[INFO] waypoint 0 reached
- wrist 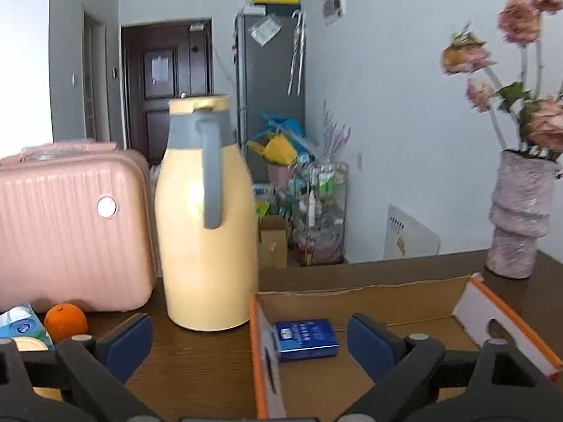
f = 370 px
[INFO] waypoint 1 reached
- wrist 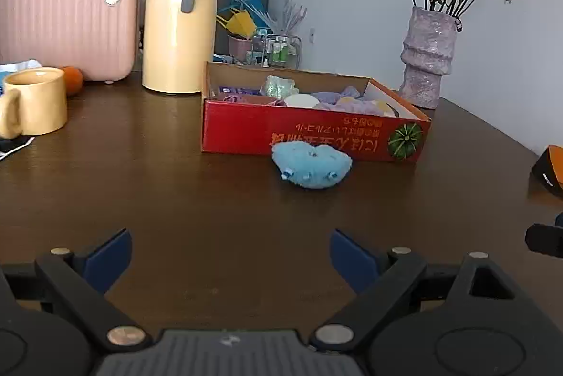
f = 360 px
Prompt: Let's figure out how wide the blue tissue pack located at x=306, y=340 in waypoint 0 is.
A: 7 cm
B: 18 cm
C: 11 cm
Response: A

